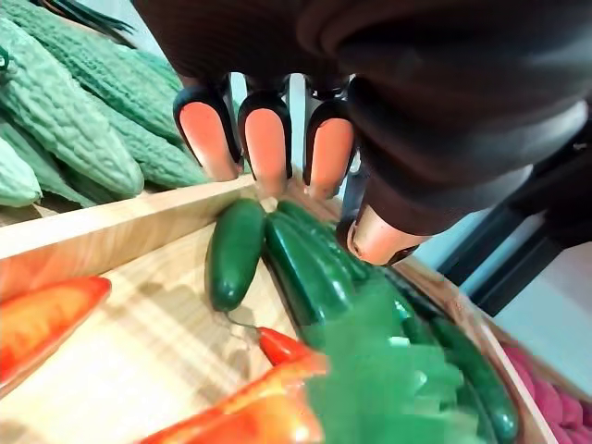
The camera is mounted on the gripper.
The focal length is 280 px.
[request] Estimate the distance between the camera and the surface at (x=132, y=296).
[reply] 19.0 cm
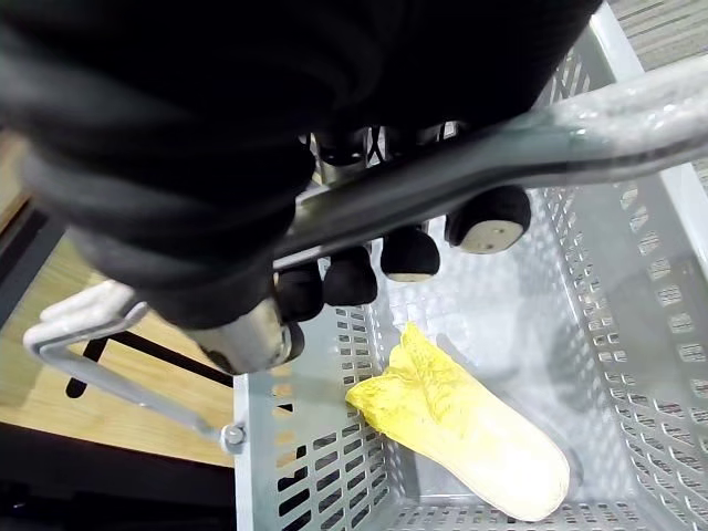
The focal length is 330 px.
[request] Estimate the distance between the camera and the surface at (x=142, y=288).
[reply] 6.4 cm
